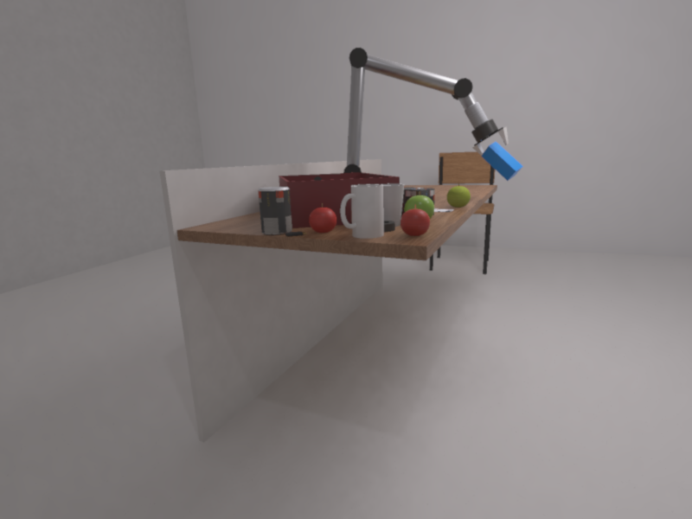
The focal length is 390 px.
Question: The mug at (365, 210) to the can at (275, 210), how far?
Answer: 0.22 m.

Question: how far away is the mug at (365, 210) from the camera in this shot
Answer: 0.85 m.

Question: Along the viewing direction, how far away is the cup at (393, 202)?
Answer: 0.98 m.

Question: I want to know how far the point at (458, 191) is from the point at (346, 181).
Answer: 0.44 m.

Question: Which would the camera see as farther away: the can at (275, 210) or the box at (502, 161)?
Answer: The box.

Question: depth of the point at (337, 175)
Answer: 1.41 m.

Question: Is the point at (251, 310) less than 1.9 m out from the lens? Write 1 for yes and 0 for no.
Answer: 1

Question: What distance separates the cup at (393, 202) from the box at (502, 161)?
Answer: 0.67 m.

